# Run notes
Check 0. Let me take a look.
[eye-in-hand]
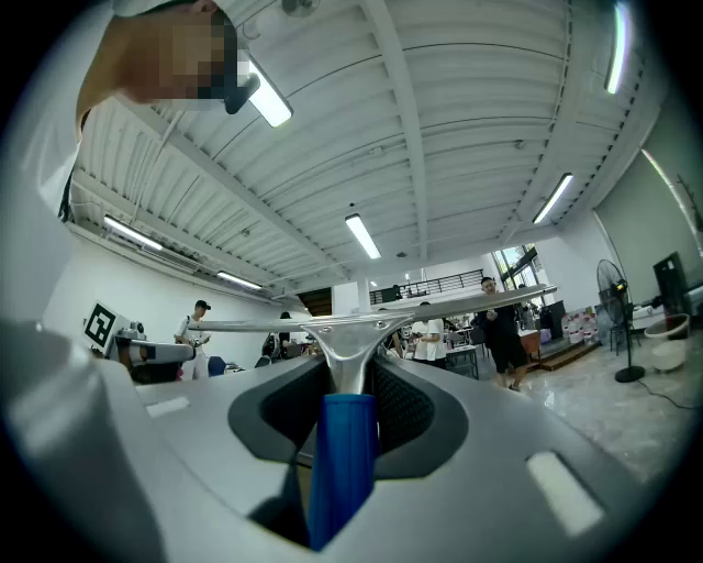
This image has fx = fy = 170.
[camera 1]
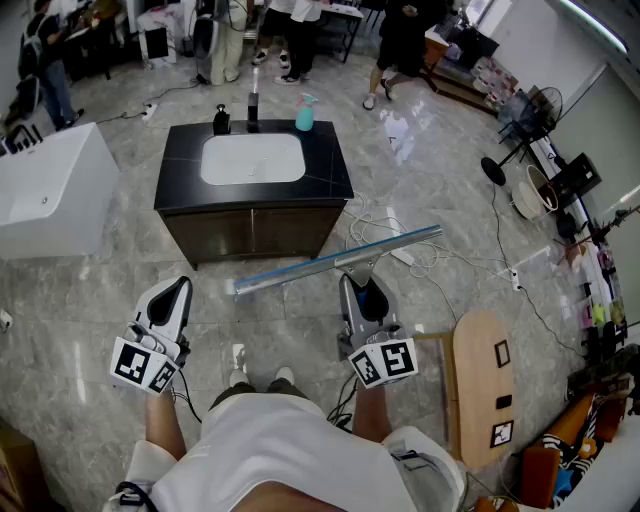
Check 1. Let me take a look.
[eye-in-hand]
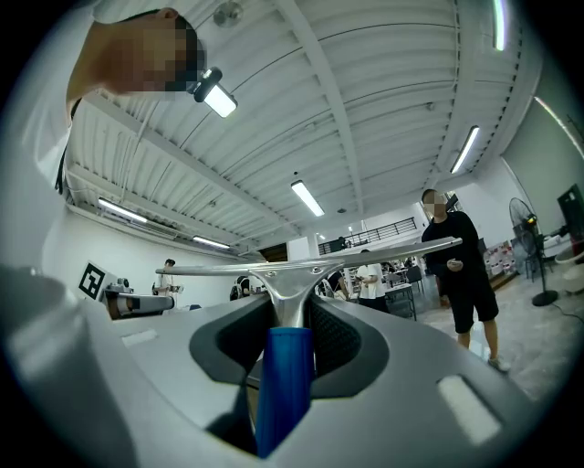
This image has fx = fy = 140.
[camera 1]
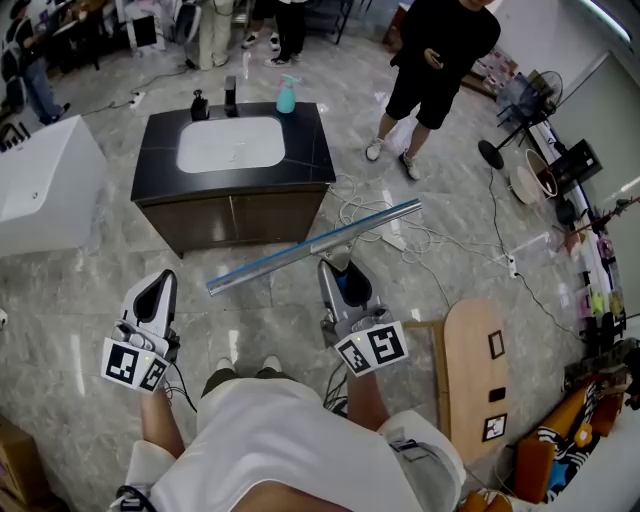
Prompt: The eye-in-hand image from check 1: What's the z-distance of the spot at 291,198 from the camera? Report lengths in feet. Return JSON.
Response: {"estimate_ft": 9.4}

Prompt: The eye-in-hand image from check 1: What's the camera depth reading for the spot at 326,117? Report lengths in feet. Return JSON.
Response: {"estimate_ft": 4.5}

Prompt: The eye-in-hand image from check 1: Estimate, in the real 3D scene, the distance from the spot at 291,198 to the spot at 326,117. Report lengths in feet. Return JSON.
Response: {"estimate_ft": 5.6}

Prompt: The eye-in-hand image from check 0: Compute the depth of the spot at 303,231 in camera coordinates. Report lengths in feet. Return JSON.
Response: {"estimate_ft": 8.7}

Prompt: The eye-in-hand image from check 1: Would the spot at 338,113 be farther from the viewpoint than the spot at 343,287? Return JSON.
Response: {"estimate": false}

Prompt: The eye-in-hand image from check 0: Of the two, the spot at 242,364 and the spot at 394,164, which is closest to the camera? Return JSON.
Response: {"estimate": "spot at 394,164"}

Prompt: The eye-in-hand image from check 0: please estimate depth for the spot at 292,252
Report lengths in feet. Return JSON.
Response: {"estimate_ft": 10.7}

